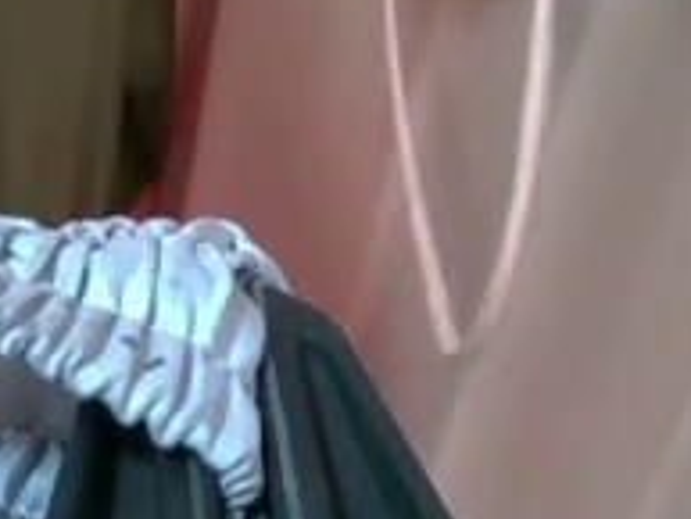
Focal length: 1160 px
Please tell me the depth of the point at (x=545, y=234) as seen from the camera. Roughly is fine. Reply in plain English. Estimated at 53 cm.
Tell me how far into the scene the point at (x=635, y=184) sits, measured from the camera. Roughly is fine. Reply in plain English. It's 51 cm away.
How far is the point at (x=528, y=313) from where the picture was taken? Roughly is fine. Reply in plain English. Approximately 54 cm.
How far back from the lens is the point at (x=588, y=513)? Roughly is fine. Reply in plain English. That's 57 cm.
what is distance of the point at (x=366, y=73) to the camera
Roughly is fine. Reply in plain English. The depth is 53 cm.
